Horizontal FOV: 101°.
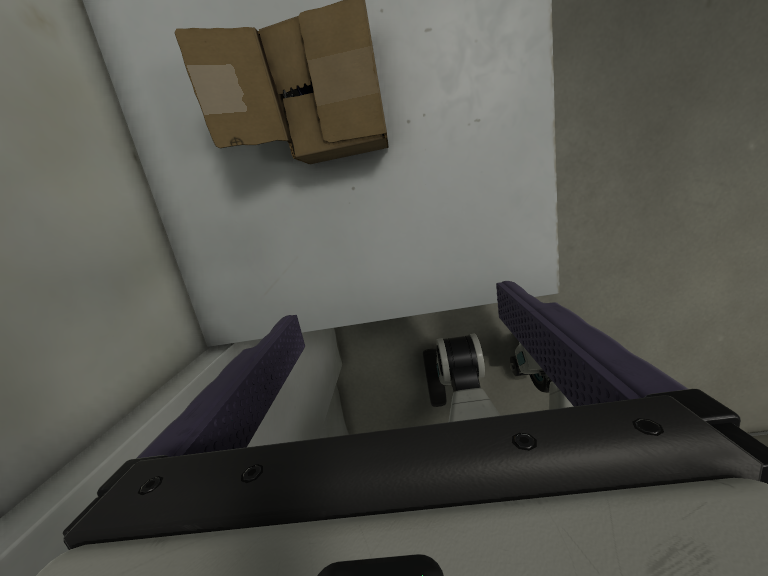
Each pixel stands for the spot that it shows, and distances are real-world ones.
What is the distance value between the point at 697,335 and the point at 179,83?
174.6cm

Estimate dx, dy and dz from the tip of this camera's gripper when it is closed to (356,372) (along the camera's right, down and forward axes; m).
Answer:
(-0.122, 0.332, 1.109)

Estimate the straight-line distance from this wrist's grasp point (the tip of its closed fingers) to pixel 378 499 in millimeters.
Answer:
151

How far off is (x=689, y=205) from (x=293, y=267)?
53.31 inches

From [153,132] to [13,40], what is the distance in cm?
14.3

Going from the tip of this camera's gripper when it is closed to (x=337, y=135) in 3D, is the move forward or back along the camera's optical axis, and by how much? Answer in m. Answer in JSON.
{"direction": "forward", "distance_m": 0.165}

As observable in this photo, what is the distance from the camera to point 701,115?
1.016m

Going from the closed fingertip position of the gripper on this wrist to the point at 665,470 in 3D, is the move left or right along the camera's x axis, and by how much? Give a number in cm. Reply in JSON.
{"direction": "right", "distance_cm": 3.9}

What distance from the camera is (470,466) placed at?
0.062m

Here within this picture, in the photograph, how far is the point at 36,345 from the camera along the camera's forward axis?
0.309 metres

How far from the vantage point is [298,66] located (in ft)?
1.185

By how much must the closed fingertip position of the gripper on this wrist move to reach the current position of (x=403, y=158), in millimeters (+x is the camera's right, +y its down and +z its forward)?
(20, -205, 250)

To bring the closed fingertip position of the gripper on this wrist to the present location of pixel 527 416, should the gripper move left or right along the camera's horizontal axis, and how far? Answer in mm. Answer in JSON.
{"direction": "right", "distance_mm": 24}

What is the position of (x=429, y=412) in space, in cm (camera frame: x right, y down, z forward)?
(19.5, 53.2, 135.8)

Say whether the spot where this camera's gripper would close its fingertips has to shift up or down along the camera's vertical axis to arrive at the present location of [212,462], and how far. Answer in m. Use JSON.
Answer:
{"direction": "down", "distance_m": 0.023}

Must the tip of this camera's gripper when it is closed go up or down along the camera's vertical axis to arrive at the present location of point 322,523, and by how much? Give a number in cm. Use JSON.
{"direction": "down", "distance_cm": 2.3}

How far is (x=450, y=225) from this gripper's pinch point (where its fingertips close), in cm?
31.1

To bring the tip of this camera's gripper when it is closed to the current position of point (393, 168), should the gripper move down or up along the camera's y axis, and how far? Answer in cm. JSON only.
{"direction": "up", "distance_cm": 19.2}

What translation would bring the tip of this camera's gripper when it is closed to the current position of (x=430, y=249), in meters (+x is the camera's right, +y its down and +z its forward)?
(0.064, -0.078, 0.286)

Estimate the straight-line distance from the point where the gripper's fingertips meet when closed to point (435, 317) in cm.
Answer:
105.2
